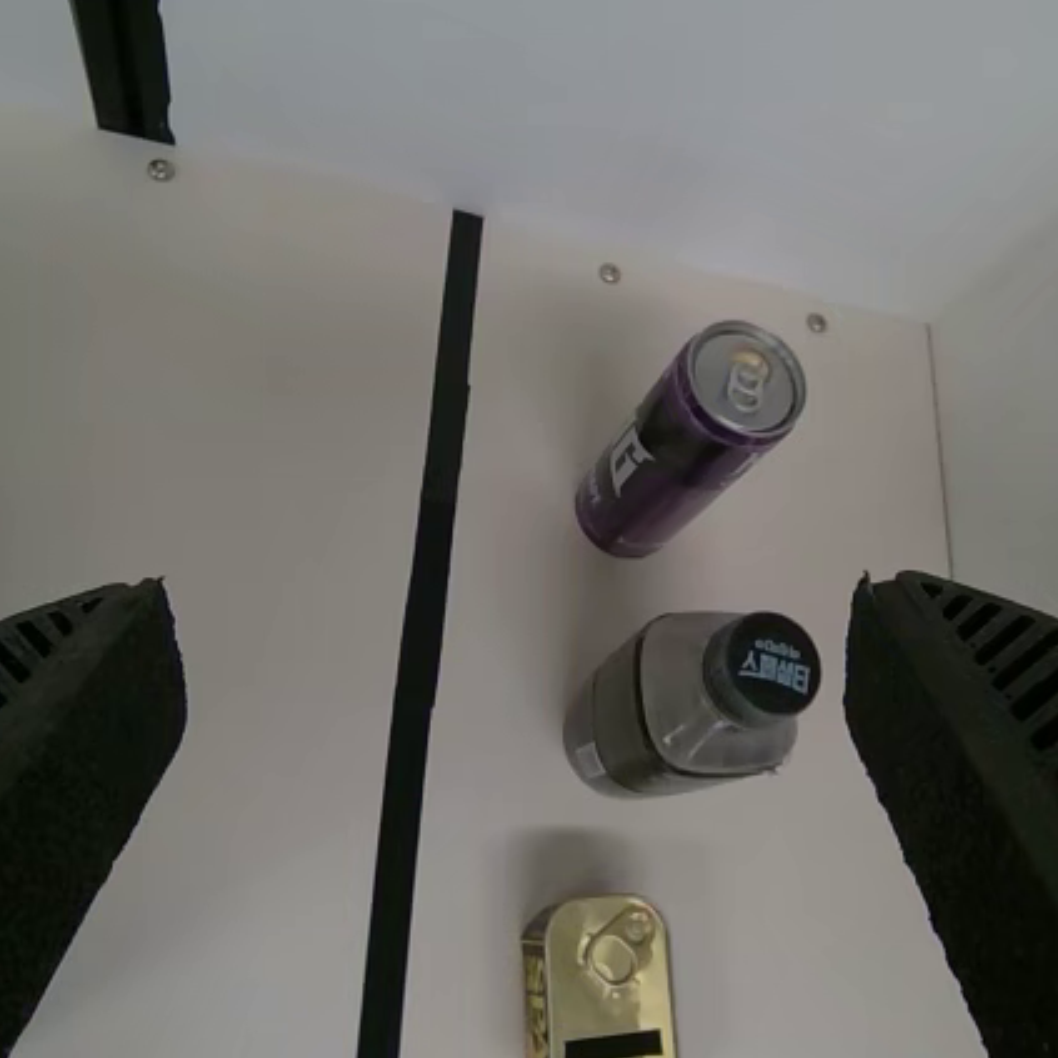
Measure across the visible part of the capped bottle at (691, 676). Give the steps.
True size ≈ 7.0 cm
Edges: (691, 614), (691, 789)
Size in the image = 789 - 614 = 175 px
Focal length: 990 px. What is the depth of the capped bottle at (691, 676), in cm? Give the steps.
Depth = focal length × true size / size in the image = 990 × 7.0 / 175 = 39.6 cm
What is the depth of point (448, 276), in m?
0.56
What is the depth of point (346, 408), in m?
0.51
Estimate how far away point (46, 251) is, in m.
0.49
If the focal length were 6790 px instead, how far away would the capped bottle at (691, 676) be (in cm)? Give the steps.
Depth = focal length × true size / size in the image = 6790 × 7.0 / 175 = 271.6 cm
